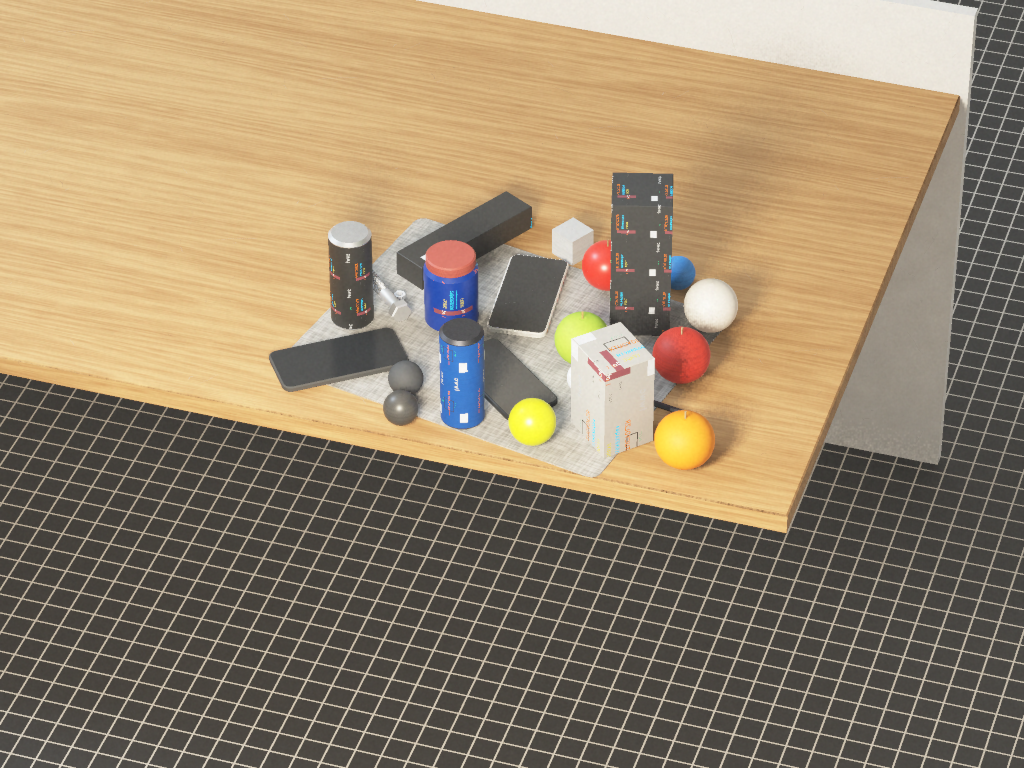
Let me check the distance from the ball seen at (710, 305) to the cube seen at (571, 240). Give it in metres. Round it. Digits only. 0.2
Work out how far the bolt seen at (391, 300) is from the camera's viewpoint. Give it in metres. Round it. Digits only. 4.9
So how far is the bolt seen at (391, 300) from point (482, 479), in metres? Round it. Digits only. 0.8
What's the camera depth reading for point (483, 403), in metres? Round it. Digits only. 4.8
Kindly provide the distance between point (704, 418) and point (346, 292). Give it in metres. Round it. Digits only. 0.5
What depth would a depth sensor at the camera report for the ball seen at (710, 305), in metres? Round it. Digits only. 4.9
